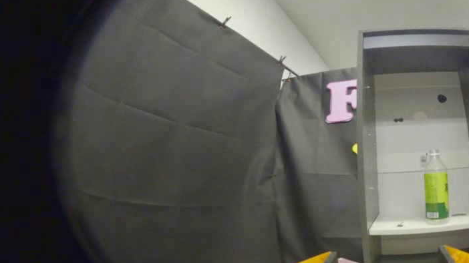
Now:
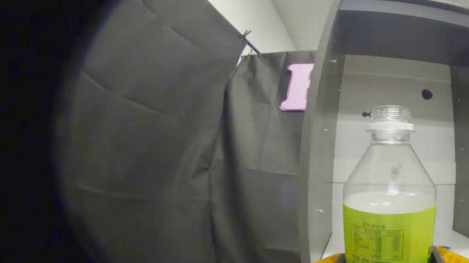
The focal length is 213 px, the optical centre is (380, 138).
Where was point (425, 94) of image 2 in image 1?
[441, 98]
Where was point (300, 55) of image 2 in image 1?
[335, 74]
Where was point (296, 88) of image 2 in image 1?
[337, 103]
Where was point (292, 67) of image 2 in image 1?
[330, 86]
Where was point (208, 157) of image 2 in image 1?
[271, 167]
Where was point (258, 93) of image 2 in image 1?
[304, 110]
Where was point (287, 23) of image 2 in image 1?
[313, 42]
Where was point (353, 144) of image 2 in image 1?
[390, 143]
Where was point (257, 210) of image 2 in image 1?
[317, 206]
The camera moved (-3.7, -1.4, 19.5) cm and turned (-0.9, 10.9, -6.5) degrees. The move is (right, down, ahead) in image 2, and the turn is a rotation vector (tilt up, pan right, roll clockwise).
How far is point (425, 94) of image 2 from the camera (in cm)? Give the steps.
Same point in image 1: (441, 98)
Lens distortion: too large to triangulate
Estimated depth: about 63.3 cm
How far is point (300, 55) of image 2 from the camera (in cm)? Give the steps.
Same point in image 1: (335, 74)
Lens distortion: too large to triangulate
Estimated depth: about 107.5 cm
